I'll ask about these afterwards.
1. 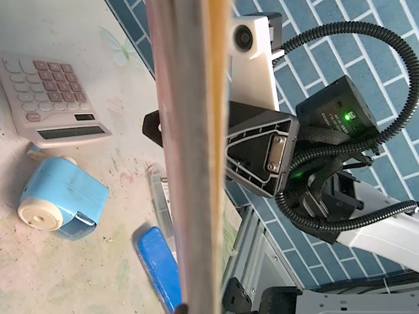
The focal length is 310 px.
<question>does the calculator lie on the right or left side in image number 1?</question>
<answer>left</answer>
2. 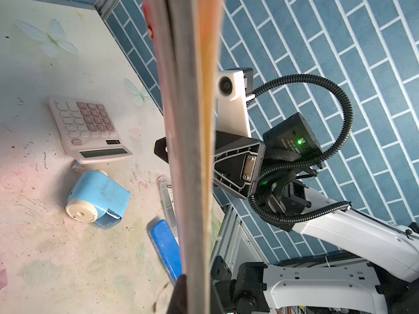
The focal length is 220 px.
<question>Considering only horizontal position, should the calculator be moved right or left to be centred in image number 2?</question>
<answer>right</answer>
